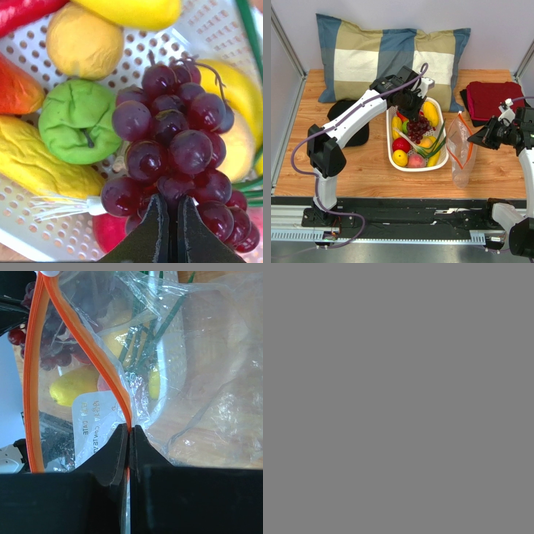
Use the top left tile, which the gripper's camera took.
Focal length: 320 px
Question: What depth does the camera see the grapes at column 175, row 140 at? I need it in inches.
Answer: 5 inches

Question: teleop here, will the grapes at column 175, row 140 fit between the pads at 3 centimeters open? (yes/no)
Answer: yes

